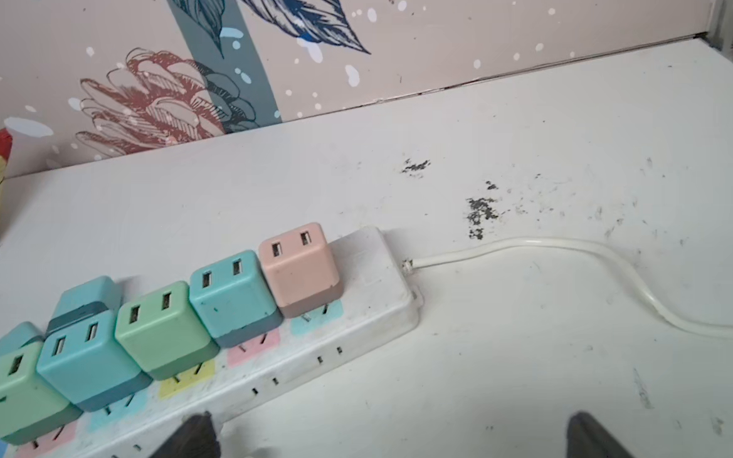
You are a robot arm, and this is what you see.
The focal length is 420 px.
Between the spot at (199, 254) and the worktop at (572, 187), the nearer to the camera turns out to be the worktop at (572, 187).
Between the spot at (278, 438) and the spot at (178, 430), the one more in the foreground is the spot at (178, 430).
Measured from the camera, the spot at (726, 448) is 19.9 centimeters away.
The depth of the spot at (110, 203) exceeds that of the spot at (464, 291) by 21.1 centimeters.
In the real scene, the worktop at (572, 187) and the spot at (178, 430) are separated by 33.2 centimeters, point to point.
